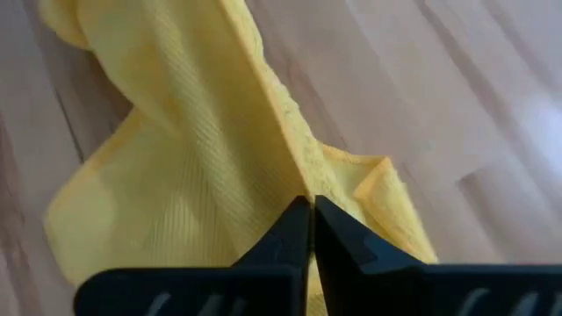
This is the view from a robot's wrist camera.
### What is the direct line distance between point (93, 92) and point (43, 239) in centimetres?
8.1

### Which is closer: point (93, 92), point (121, 298)?
point (121, 298)

### camera to point (43, 239) distance pls
Give it in centimetres.
13.8

### What's the distance to point (456, 100) from the camera position in centimetres?
17.5

### Pick the nearer of point (270, 33) and point (421, 248).
point (421, 248)

### Estimate depth: point (50, 113). Give it in centimetres.
15.5

